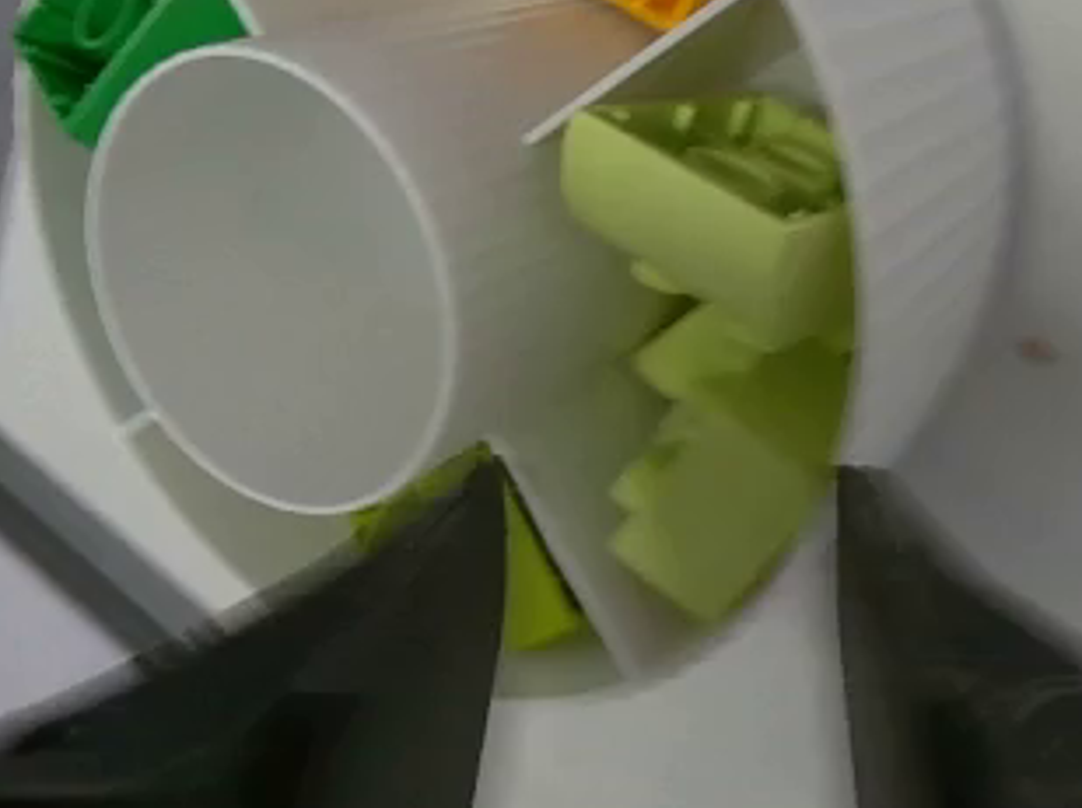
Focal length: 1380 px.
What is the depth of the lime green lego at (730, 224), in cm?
18.0
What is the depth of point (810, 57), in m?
0.175
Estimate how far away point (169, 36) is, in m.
0.196
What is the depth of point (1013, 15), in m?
0.242
